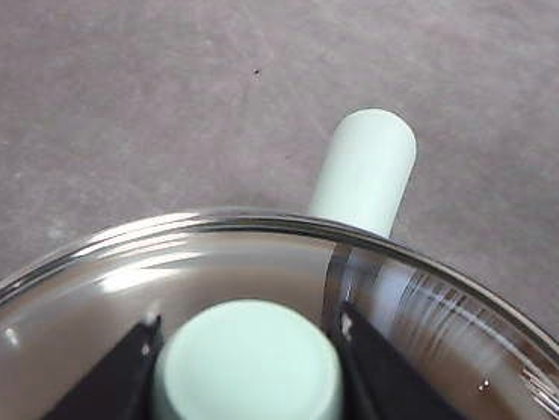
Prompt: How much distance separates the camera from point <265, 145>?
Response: Around 42.3 cm

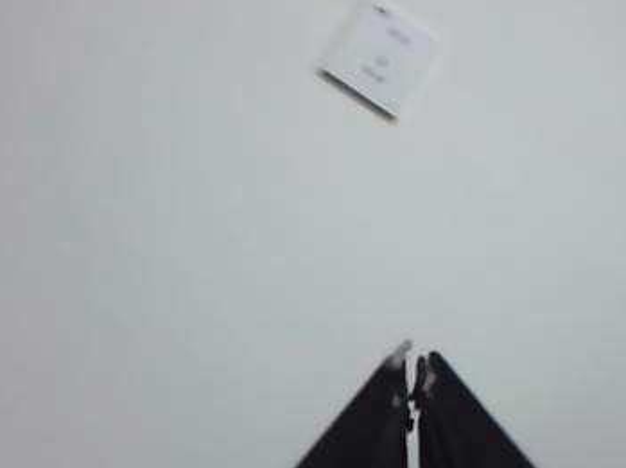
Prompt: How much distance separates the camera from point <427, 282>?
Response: Around 79.8 cm

